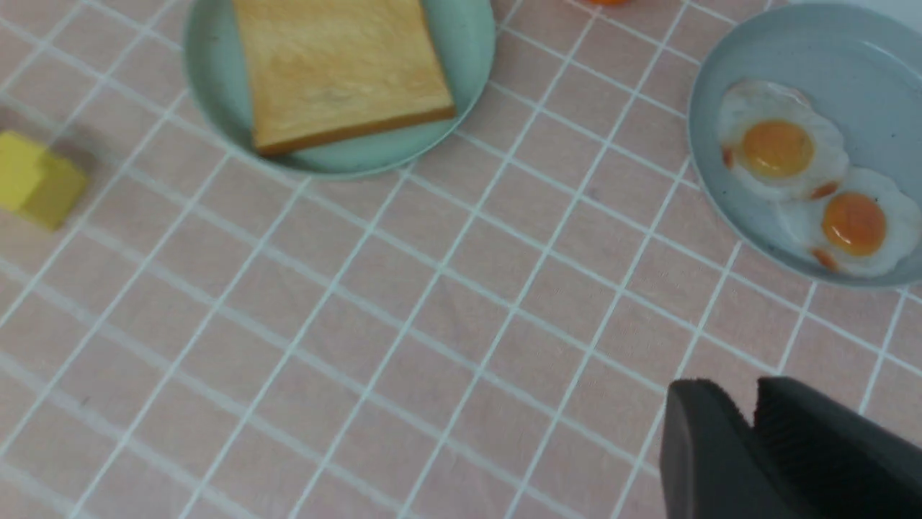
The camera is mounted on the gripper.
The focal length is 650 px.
Quick check: width of the egg at (782,143), in cm?
about 9.0 cm
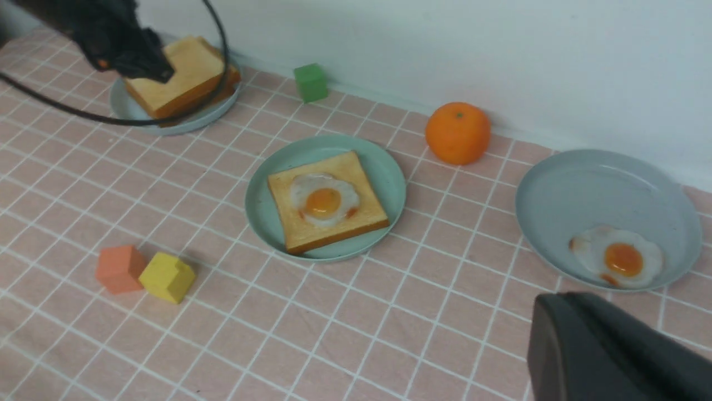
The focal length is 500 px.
Quick check: width of the green plate at (322,146), in cm?
about 19.0 cm
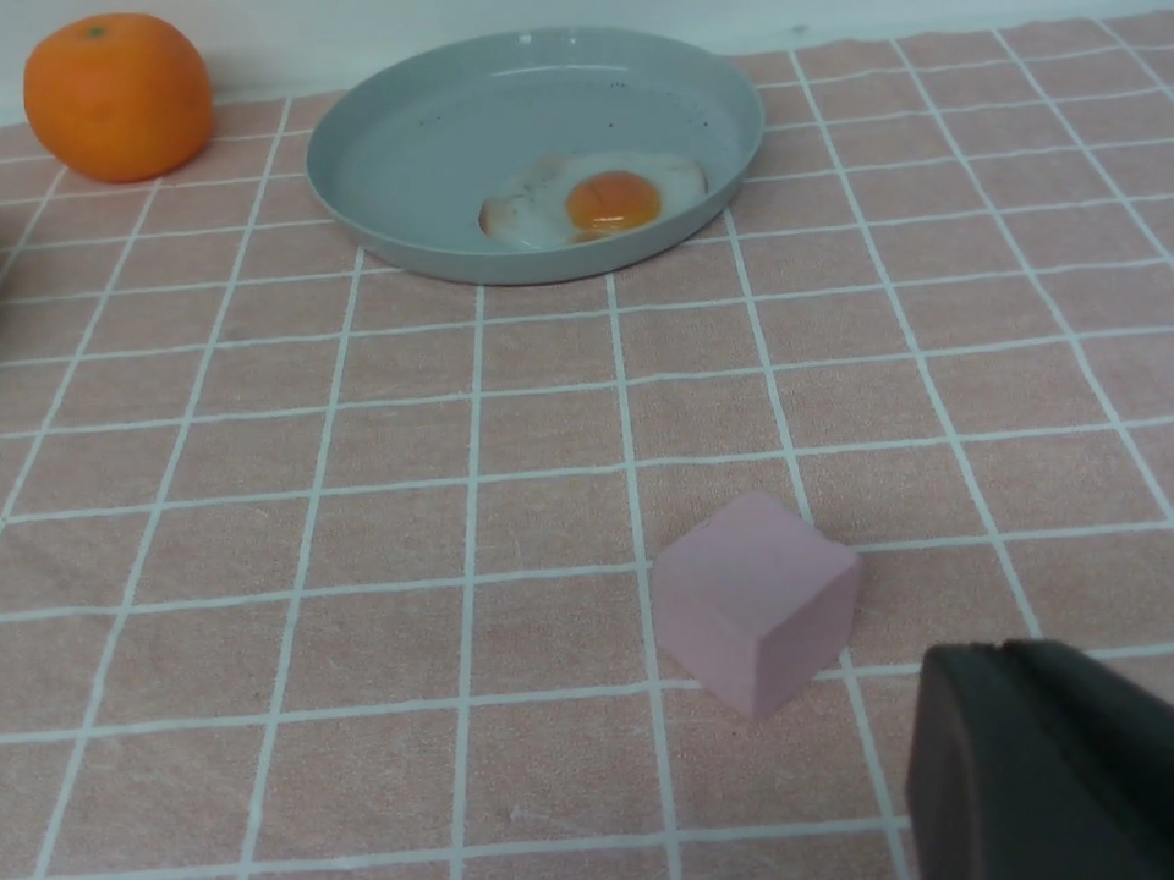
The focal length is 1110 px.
Quick check: width of the pink cube at (753,578), in cm?
about 4.7 cm
